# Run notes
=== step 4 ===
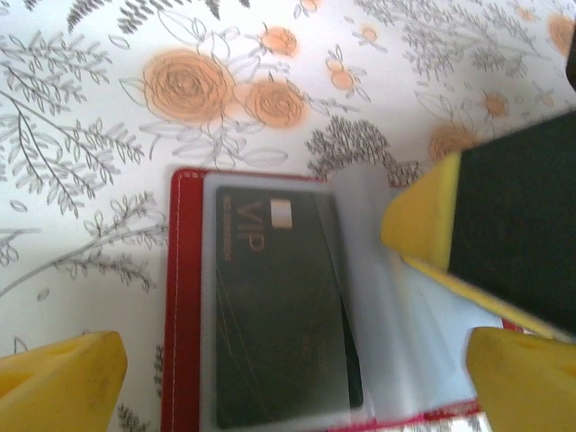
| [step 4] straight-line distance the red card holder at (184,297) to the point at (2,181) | 8 centimeters |
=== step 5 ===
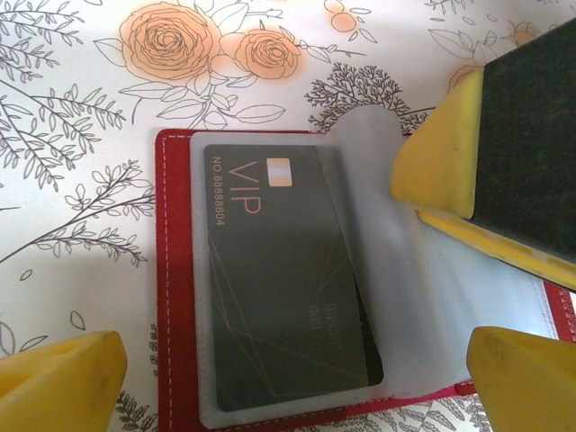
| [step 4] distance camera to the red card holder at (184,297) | 13 centimeters |
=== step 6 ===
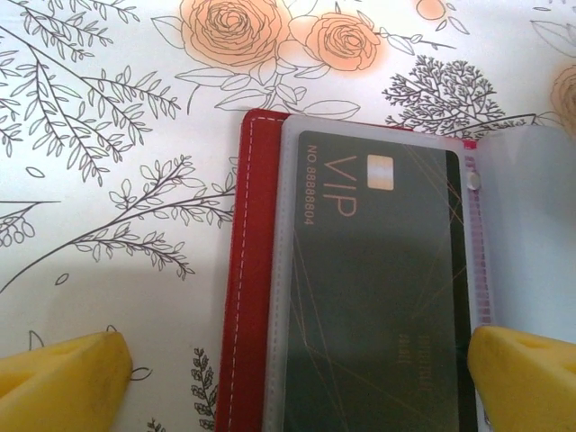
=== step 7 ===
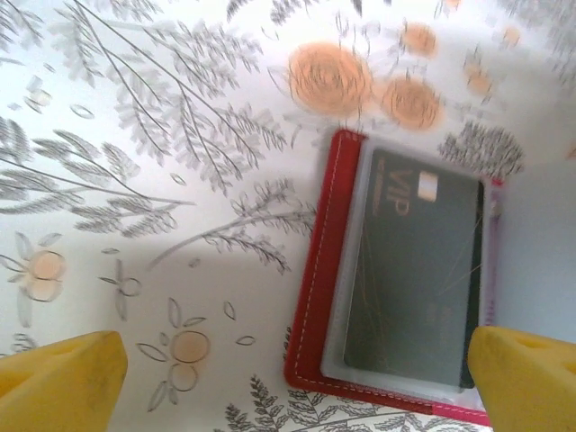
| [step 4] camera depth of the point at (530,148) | 9 centimeters |
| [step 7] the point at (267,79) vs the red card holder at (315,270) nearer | the red card holder at (315,270) |
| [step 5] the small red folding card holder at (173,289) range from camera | 11 centimeters |
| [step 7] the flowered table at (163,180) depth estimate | 14 centimeters |
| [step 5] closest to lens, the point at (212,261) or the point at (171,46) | the point at (212,261) |
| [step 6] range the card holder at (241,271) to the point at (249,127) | 4 centimeters |
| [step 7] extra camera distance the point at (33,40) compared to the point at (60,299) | 2 centimeters |
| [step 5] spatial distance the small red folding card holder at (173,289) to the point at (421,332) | 9 centimeters |
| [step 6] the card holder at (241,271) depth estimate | 10 centimeters |
